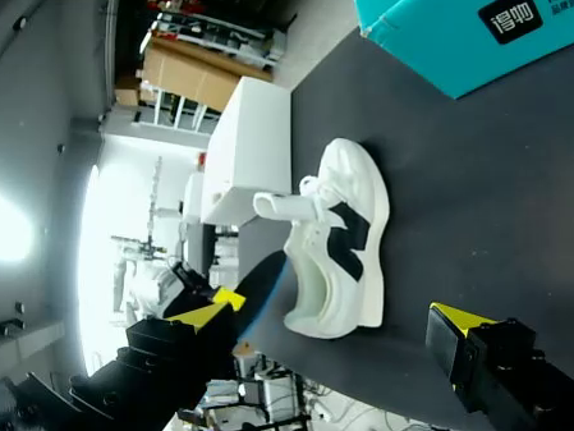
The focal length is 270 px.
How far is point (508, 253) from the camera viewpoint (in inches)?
7.75

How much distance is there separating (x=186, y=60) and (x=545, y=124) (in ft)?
11.77

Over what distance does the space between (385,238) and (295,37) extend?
10.815 feet

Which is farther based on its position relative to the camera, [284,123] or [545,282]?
[284,123]

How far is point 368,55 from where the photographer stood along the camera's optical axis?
1.375ft

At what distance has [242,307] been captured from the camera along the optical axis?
0.32m

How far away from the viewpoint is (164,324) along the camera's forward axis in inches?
3.29

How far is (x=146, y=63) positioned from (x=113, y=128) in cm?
216.0

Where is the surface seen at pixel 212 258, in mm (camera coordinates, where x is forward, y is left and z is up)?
(1701, 486, -278)

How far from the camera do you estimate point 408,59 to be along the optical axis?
215 mm

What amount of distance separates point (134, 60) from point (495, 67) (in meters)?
5.59

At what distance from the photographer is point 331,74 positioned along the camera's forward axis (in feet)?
1.72

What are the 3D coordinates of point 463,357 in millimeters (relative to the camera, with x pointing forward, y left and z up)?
(64, -54, -46)

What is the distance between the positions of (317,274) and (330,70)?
0.44 meters

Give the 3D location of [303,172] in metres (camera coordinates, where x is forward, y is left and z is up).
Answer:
(0.575, -0.035, 0.093)

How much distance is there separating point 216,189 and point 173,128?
478.0cm

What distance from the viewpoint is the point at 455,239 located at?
25.6cm

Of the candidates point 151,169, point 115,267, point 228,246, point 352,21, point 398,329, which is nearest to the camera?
point 398,329

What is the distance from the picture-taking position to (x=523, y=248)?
0.18m

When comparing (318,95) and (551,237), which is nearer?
(551,237)

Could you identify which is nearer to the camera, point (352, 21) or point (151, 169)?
point (352, 21)

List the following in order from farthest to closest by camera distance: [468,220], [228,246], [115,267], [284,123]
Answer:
[228,246] → [115,267] → [284,123] → [468,220]

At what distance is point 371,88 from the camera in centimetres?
40.7
